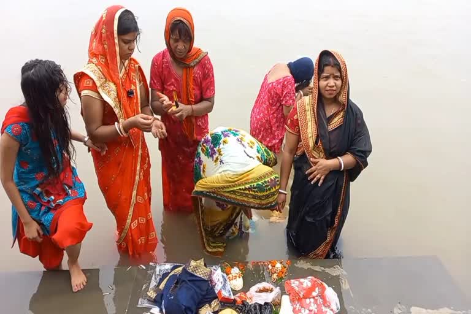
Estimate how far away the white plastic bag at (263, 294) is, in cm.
234.8
